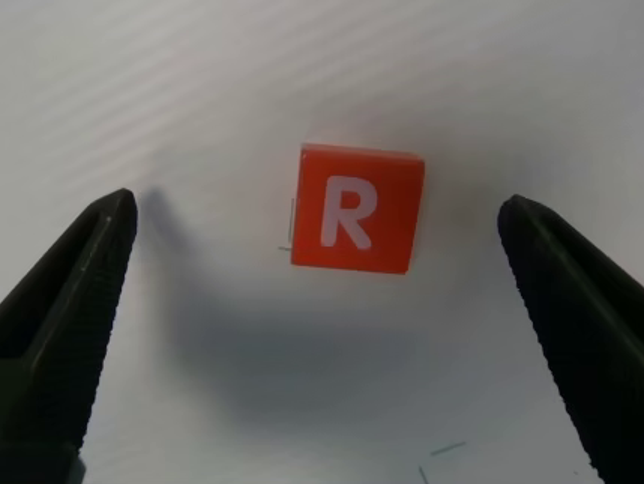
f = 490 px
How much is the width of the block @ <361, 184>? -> 0.029 metres
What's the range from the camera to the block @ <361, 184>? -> 0.114 metres
